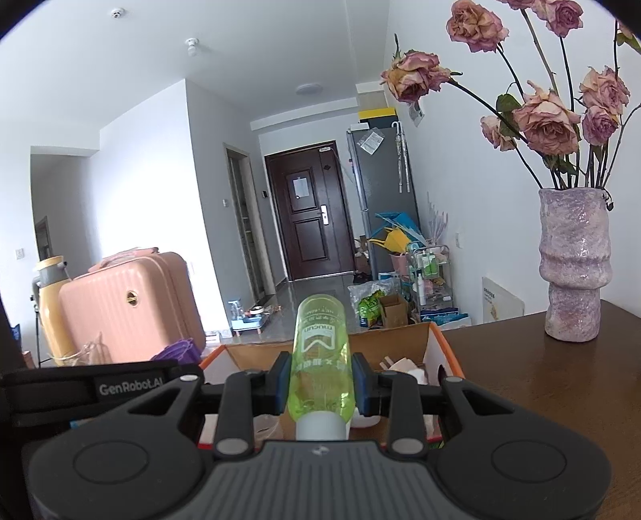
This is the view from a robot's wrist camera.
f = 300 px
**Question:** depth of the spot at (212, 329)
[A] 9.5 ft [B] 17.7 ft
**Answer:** [A]

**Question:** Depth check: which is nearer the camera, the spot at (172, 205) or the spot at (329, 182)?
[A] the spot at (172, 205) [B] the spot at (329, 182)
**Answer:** [A]

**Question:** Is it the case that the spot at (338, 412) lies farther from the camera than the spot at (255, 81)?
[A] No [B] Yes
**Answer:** [A]

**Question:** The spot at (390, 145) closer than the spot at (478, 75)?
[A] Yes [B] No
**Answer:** [B]

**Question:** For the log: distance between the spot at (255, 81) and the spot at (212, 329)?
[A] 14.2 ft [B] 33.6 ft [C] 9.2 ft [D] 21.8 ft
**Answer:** [C]

